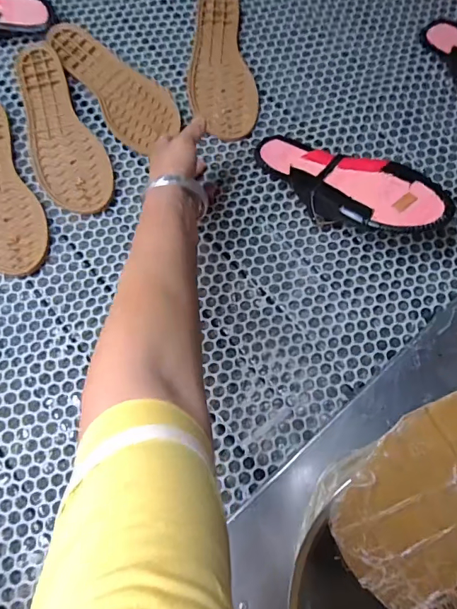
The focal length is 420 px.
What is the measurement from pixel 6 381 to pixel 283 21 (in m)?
0.594

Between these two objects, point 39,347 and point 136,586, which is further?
point 39,347

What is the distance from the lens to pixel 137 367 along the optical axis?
0.256m

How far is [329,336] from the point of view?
18.37 inches

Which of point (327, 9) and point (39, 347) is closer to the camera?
point (39, 347)

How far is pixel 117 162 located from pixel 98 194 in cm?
5.1

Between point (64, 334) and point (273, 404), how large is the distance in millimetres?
244

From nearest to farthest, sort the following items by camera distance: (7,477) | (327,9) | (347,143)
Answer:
(7,477)
(347,143)
(327,9)

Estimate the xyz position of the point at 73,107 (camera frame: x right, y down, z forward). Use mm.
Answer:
(-202, -257, 549)

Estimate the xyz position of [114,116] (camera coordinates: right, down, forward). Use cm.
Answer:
(-14.6, -24.1, 54.0)

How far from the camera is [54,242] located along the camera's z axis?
50.5cm

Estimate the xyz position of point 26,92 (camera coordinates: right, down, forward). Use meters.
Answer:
(-0.260, -0.274, 0.542)

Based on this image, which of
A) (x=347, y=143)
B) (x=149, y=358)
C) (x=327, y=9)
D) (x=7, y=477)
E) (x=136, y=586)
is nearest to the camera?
(x=136, y=586)

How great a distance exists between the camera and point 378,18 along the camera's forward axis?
598mm

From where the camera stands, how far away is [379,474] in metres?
0.274

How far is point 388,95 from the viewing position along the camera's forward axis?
1.830 ft

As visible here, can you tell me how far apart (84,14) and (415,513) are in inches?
27.98

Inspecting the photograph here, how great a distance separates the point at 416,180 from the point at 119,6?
486mm

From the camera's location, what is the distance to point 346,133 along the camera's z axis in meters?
0.542

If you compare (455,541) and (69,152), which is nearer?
(455,541)

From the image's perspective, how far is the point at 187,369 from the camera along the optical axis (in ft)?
0.898

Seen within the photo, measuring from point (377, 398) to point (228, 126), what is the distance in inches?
15.07

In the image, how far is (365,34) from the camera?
59.1 centimetres
